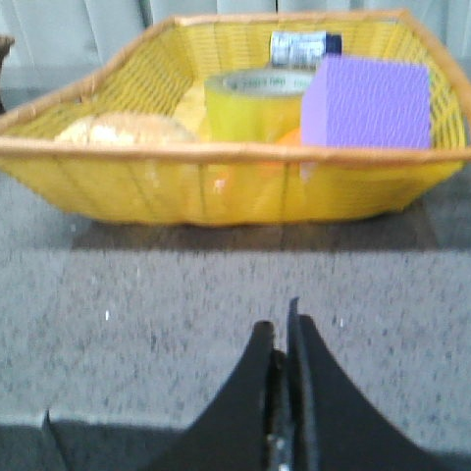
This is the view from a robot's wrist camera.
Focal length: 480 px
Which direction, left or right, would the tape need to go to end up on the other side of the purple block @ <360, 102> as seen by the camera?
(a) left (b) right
(b) right
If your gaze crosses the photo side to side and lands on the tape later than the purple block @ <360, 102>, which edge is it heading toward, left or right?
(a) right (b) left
(b) left
